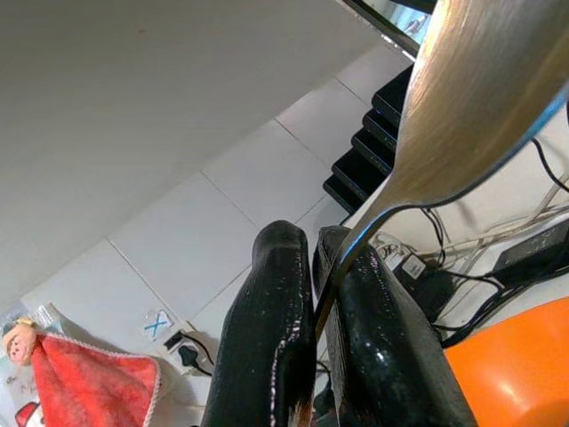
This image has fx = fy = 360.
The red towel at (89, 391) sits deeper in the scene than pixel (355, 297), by 60 centimetres.
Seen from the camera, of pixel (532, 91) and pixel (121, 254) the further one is pixel (121, 254).
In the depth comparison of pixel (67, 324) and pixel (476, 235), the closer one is pixel (476, 235).
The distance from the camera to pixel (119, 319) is 78 centimetres.
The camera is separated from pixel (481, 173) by 6 centimetres.
